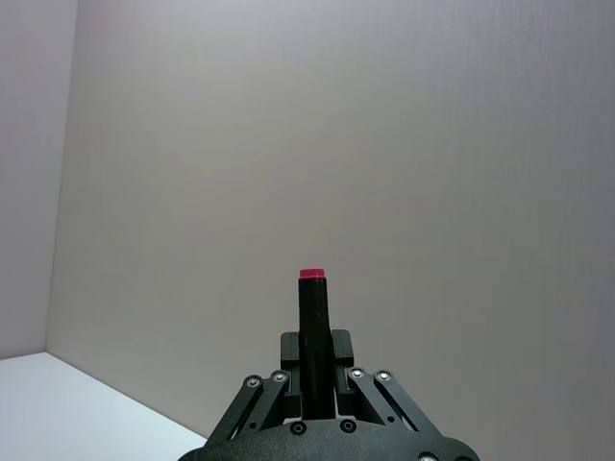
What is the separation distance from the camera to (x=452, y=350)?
34.1cm

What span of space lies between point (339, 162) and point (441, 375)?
0.771 ft

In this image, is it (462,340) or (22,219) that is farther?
(22,219)

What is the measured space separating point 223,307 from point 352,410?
38.5cm

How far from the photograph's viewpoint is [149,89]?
1.955ft

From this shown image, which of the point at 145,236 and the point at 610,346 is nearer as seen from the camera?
the point at 610,346

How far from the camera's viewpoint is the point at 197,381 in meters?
0.515

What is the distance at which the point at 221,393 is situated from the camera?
0.491 m

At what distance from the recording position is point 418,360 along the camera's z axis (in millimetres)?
357

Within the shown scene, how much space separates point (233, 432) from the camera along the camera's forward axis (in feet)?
0.377

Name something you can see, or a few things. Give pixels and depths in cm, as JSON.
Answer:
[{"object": "pen", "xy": [312, 307], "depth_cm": 15.7}]

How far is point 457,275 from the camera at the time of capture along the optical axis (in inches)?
13.48

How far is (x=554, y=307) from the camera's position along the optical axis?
11.82 inches

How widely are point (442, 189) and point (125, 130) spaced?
524mm

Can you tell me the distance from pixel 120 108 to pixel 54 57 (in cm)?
15.0

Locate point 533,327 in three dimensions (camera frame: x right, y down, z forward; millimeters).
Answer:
(188, 80, 307)

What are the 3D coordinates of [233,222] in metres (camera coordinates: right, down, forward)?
(-0.091, -0.011, 0.494)

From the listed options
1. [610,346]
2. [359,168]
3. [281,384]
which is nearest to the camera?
[281,384]
